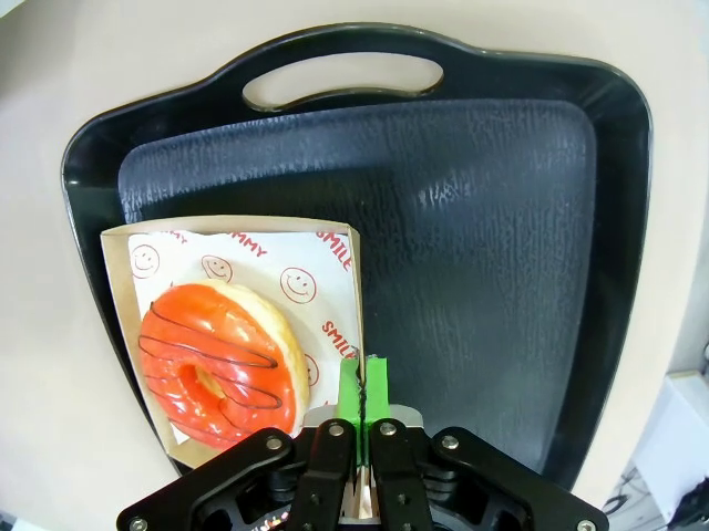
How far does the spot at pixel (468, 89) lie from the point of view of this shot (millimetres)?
159

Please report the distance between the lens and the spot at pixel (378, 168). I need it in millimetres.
181

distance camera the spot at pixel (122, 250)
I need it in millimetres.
177

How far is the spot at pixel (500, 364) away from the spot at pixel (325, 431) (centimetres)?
15.3

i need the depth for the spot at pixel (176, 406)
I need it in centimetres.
18.6

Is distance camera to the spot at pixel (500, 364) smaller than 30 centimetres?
yep

